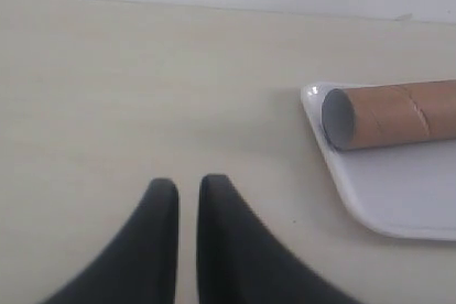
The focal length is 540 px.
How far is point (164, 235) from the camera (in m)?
0.089
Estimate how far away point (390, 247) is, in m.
0.368
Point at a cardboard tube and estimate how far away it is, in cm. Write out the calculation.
Pixel: (387, 115)
Endpoints: (431, 82), (435, 140)
Size in the image = √((435 - 431)² + (140 - 82)²) = 58 px
Physical size ≈ 5.0 cm
Distance = focal length × physical size / size in the image = 540 × 5.0 / 58 = 46.6 cm
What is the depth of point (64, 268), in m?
0.324
